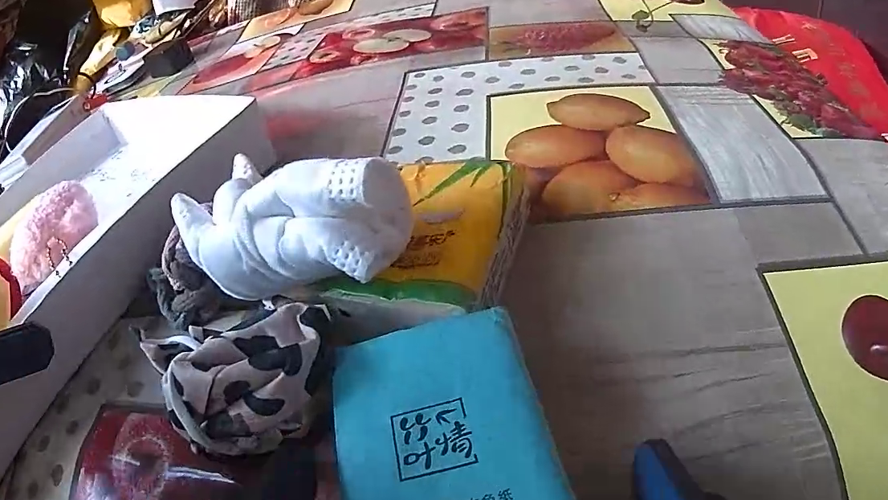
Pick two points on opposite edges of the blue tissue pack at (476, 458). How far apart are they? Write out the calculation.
Real size ≈ 4.8 cm
Opposite edges: (342, 495), (551, 439)
Size in the image = √((551 − 342)² + (495 − 439)²) = 216 px
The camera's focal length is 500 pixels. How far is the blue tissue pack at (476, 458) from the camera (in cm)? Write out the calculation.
Depth = focal length × real size / size in the image = 500 × 4.8 / 216 = 11.1 cm
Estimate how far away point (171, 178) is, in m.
0.200
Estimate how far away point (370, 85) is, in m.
0.316
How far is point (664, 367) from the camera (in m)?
0.145
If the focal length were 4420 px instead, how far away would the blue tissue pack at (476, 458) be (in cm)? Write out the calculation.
Depth = focal length × real size / size in the image = 4420 × 4.8 / 216 = 98.2 cm
